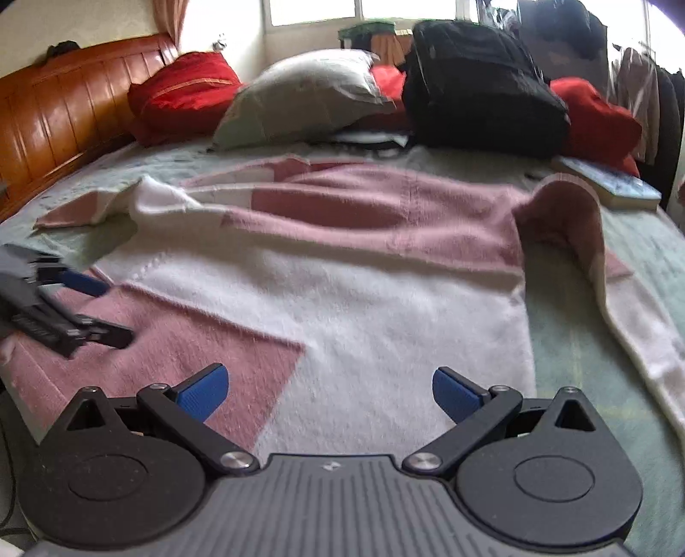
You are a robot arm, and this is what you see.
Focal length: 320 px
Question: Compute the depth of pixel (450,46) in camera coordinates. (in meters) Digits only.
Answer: 0.474

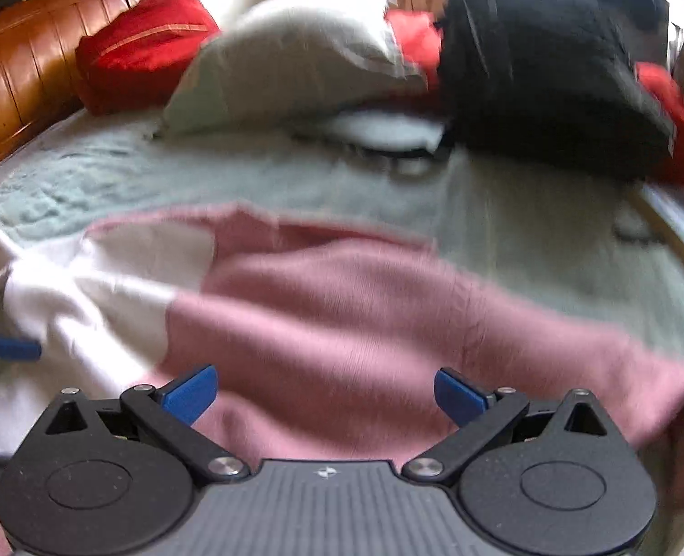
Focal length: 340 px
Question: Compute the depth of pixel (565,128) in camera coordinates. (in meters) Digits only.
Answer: 0.317

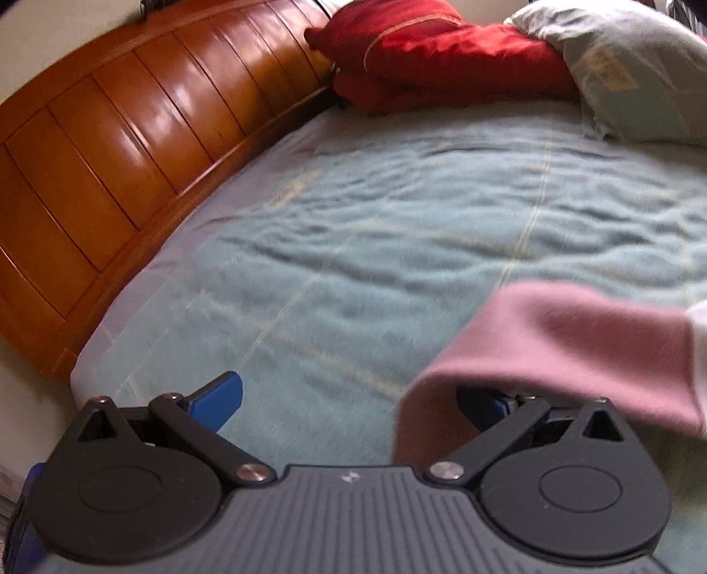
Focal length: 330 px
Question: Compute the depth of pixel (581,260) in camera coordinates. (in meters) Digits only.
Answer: 0.209

